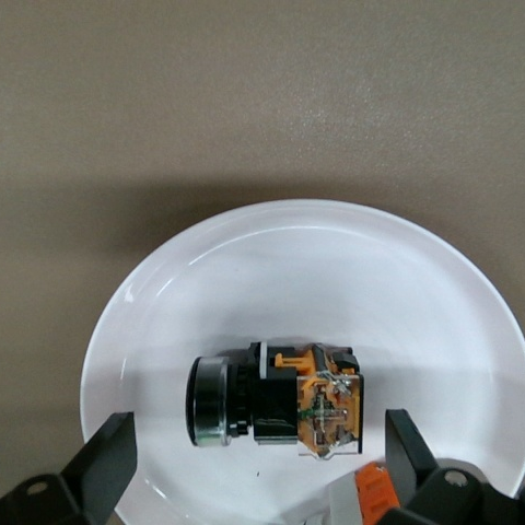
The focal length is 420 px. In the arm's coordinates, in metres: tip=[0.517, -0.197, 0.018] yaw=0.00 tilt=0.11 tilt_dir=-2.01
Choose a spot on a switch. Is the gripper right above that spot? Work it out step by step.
Switch: pixel (275, 407)
Spot straight below the gripper: (260, 418)
Error right in the picture: about 0.006 m
Error up in the picture: about 0.007 m
Picture right, in the arm's axes = (cos(yaw), sin(yaw)) = (cos(0.00), sin(0.00)) = (1.000, 0.000)
Picture up, in the arm's axes = (-sin(yaw), cos(yaw)) = (0.000, 1.000)
Move = error right * picture right + error up * picture up = 0.006 * (1.000, 0.000) + 0.007 * (0.000, 1.000) = (0.006, 0.007) m
New position = tip + move = (0.517, -0.197) + (0.006, 0.007) = (0.523, -0.190) m
Distance to move = sqrt(0.006^2 + 0.007^2) = 0.009 m
Lined up (within 0.02 m)? 0.009 < 0.02, so yes
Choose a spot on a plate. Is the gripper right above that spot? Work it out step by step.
Plate: pixel (318, 263)
Spot straight below the gripper: (260, 418)
Error right in the picture: about 0.023 m
Error up in the picture: about 0.057 m
Picture right, in the arm's axes = (cos(yaw), sin(yaw)) = (cos(0.00), sin(0.00)) = (1.000, 0.000)
Picture up, in the arm's axes = (-sin(yaw), cos(yaw)) = (0.000, 1.000)
Move = error right * picture right + error up * picture up = 0.023 * (1.000, 0.000) + 0.057 * (0.000, 1.000) = (0.023, 0.057) m
New position = tip + move = (0.517, -0.197) + (0.023, 0.057) = (0.540, -0.140) m
Distance to move = sqrt(0.023^2 + 0.057^2) = 0.061 m
Lined up (within 0.02 m)? 0.061 >= 0.02, so no
